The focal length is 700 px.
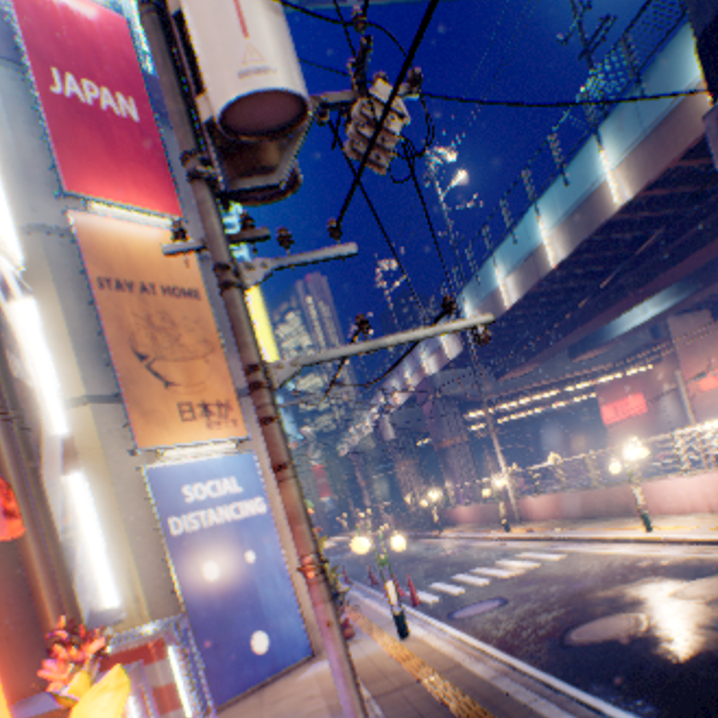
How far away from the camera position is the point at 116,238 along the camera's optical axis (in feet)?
45.8

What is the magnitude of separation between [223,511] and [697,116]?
592 inches

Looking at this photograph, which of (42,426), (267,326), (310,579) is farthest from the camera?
(267,326)

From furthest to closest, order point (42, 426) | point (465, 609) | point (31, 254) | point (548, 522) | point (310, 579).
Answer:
point (548, 522)
point (465, 609)
point (31, 254)
point (42, 426)
point (310, 579)

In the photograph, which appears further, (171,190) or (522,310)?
(522,310)

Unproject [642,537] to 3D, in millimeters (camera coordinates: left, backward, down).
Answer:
(-7026, -16044, 4437)

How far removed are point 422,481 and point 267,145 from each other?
154 feet

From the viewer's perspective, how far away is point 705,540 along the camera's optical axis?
13.6 m

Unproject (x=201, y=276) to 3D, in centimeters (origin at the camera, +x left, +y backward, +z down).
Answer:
(310, -1535, -154)

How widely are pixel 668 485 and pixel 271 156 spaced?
15.0 meters

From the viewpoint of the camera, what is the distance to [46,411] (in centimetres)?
839

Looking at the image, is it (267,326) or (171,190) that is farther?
(267,326)

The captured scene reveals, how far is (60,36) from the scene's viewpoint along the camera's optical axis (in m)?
14.8

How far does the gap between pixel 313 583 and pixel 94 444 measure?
7377 mm

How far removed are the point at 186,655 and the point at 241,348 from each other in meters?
3.82

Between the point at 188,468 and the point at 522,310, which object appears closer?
the point at 188,468

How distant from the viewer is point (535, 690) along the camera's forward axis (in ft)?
27.1

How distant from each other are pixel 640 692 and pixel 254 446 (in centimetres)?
966

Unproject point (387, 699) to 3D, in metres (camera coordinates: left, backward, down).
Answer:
(-0.40, -9.34, 4.86)

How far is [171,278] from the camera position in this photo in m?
14.7

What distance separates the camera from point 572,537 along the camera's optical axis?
65.3 ft

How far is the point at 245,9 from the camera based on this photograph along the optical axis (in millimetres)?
6214

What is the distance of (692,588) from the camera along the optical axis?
10793 mm
